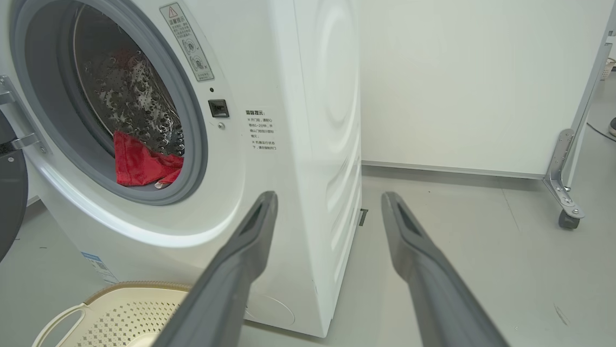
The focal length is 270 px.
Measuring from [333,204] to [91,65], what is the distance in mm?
507

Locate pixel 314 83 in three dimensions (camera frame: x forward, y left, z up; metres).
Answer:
(0.354, -0.008, 0.117)

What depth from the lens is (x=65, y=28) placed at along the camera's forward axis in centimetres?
42.1

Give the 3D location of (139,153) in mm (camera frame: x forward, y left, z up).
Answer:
(549, 345, 40)

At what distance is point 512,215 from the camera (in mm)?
780

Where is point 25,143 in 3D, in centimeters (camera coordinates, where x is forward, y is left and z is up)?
(45.6, 49.3, 5.3)

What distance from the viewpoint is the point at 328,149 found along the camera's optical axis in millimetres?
438

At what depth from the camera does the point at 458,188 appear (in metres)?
0.938

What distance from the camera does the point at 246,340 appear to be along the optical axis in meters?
0.534

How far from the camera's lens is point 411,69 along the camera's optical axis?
0.799 metres

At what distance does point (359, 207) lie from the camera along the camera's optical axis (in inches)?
33.01

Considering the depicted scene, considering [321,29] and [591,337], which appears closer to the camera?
[321,29]

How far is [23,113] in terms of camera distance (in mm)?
451

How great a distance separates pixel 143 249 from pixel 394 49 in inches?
32.04

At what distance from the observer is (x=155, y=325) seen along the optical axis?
54.9 centimetres

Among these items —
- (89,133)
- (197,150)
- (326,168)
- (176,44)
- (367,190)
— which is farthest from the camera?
(367,190)

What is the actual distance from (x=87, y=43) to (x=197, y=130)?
319mm

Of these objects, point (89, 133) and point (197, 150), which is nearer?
point (197, 150)

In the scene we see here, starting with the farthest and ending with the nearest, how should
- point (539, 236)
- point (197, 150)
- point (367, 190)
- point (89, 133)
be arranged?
point (367, 190) > point (539, 236) > point (89, 133) > point (197, 150)

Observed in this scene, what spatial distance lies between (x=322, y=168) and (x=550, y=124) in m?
0.781

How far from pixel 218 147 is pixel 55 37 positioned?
32.7cm

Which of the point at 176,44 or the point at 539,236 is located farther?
the point at 539,236

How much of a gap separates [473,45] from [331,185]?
1.966 ft
